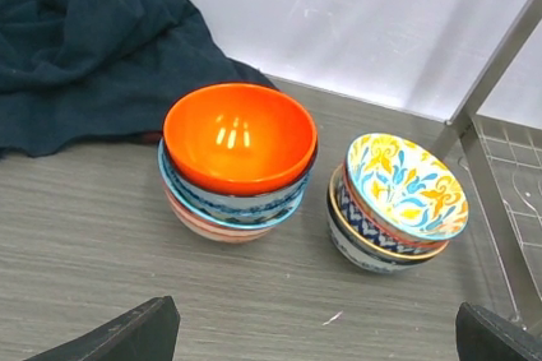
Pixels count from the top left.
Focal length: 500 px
(1) Depth reading at the floral bowl at column 408, row 189 (inches)? Tell me briefly.
Solution: The camera is 19.0 in from the floral bowl at column 408, row 189.
(2) Is the orange bowl at column 239, row 138 small enough across to fit a 2.9 in opening? (yes/no)
Solution: No.
